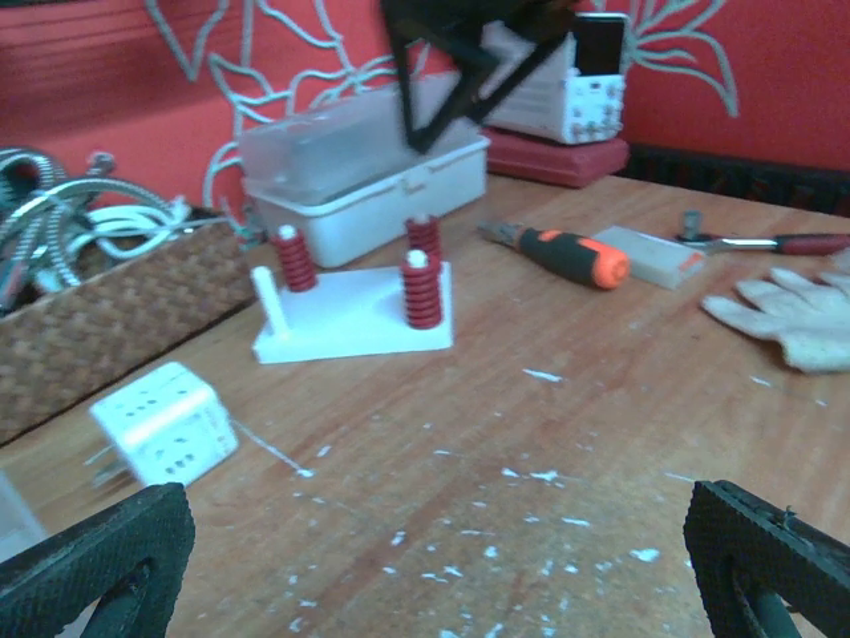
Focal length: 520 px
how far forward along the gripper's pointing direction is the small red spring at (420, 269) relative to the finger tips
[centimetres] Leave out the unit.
29.1
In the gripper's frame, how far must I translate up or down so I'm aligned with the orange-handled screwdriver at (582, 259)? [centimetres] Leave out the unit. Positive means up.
-6.9
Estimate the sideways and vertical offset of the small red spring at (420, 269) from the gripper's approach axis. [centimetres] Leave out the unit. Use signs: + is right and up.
[-1.4, -5.6]
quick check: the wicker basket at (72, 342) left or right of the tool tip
left
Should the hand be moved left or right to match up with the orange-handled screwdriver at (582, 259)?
right
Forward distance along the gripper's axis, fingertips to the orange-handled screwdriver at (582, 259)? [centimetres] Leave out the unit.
35.4
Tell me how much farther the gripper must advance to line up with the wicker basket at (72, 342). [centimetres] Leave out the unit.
26.4
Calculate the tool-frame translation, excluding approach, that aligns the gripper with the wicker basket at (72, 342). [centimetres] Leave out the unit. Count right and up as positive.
[-27.3, -10.4]
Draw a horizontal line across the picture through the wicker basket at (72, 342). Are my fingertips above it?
no
